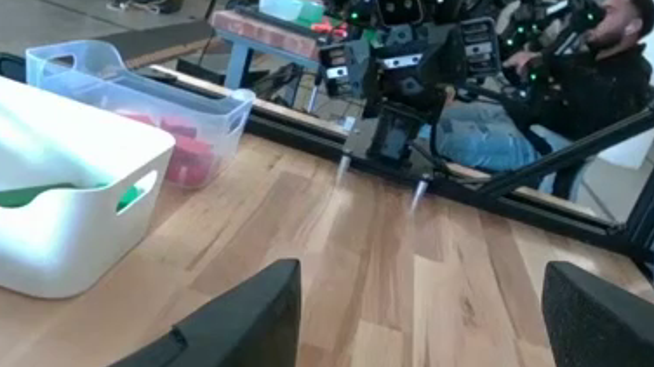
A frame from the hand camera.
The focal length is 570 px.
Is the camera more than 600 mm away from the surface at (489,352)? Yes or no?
no
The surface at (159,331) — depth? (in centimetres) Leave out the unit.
36.1
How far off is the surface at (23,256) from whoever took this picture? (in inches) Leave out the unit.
13.7
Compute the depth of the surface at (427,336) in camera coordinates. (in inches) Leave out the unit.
17.1
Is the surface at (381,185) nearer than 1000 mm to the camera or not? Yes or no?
yes
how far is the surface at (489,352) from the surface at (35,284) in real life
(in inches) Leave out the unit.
12.7
